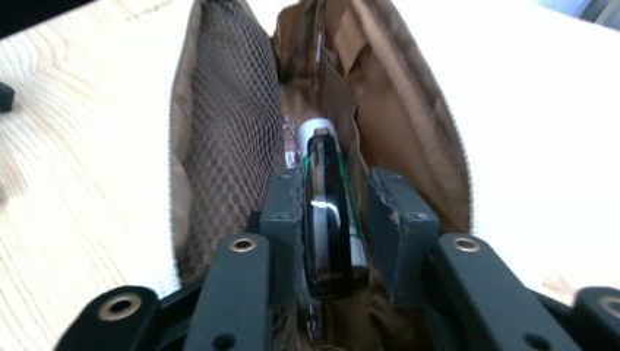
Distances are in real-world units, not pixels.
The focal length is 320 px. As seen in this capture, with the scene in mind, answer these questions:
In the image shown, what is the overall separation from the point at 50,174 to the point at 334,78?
0.21 metres

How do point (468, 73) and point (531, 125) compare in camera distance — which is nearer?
point (531, 125)

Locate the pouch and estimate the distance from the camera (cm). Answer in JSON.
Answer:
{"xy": [408, 110], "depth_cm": 10.9}

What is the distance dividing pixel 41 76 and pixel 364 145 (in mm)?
320

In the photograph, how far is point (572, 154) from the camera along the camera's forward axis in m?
0.20

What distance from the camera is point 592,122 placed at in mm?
216

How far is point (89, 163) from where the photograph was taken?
0.739 feet

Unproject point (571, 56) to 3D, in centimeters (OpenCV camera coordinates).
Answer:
(21.3, -9.7, 25.6)

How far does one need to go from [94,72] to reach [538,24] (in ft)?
1.33

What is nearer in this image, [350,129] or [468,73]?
[350,129]

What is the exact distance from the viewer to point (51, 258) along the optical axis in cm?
18.5

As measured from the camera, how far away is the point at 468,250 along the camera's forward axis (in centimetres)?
6.8

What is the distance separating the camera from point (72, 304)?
6.66 inches

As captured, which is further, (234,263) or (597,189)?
(597,189)

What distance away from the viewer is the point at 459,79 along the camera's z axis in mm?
249

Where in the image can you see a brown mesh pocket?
[234,132]

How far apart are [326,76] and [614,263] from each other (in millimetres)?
182

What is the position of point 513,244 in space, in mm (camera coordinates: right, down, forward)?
(111, 38, 171)

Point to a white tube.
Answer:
[310,132]

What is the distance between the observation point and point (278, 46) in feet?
0.72
